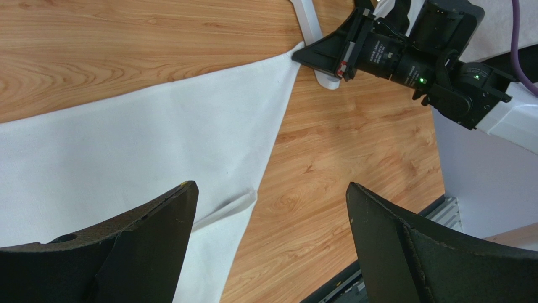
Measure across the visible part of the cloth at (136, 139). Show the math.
Physical span ~ 26.0 cm
Edge pixels: (50, 112), (260, 180)
Span in the image = sqrt((260 - 50)**2 + (180 - 112)**2) = 221 px
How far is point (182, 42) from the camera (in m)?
0.352
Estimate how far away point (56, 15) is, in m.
0.276
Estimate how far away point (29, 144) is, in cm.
25.7
